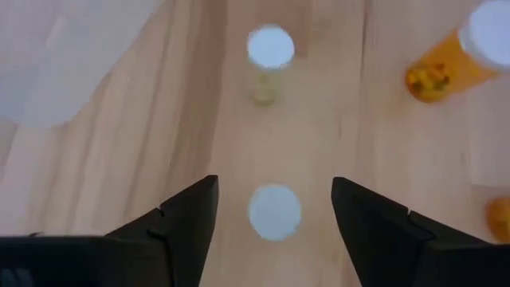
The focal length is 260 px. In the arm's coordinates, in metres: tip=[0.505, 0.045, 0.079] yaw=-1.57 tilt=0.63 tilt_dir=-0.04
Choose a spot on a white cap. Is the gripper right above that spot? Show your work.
White cap: pixel (269, 40)
Going straight down, the gripper lands at: (277, 194)
Error right in the picture ≈ -0.002 m
Error up in the picture ≈ 0.083 m
Picture right, in the arm's axes = (cos(yaw), sin(yaw)) = (cos(-1.57), sin(-1.57)) = (0.001, -1.000)
Picture up, in the arm's axes = (-sin(yaw), cos(yaw)) = (1.000, 0.001)
Move = error right · picture right + error up · picture up = -0.002 · (0.001, -1.000) + 0.083 · (1.000, 0.001) = (0.083, 0.002) m
Goal = tip + move = (0.505, 0.045) + (0.083, 0.002) = (0.588, 0.047) m
Distance to move = √(0.083² + 0.002²) = 0.083 m
Lined up (within 0.02 m)? 0.083 ≥ 0.02, so no
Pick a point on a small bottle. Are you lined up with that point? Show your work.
Small bottle: pixel (468, 59)
Going straight down, the gripper lands at: (277, 194)
Error right in the picture ≈ 0.115 m
Error up in the picture ≈ 0.078 m
Picture right, in the arm's axes = (cos(yaw), sin(yaw)) = (cos(-1.57), sin(-1.57)) = (0.001, -1.000)
Picture up, in the arm's axes = (-sin(yaw), cos(yaw)) = (1.000, 0.001)
Move = error right · picture right + error up · picture up = 0.115 · (0.001, -1.000) + 0.078 · (1.000, 0.001) = (0.078, -0.115) m
Goal = tip + move = (0.505, 0.045) + (0.078, -0.115) = (0.583, -0.070) m
Distance to move = √(0.078² + (-0.115)²) = 0.139 m
Lined up (within 0.02 m)? 0.139 ≥ 0.02, so no
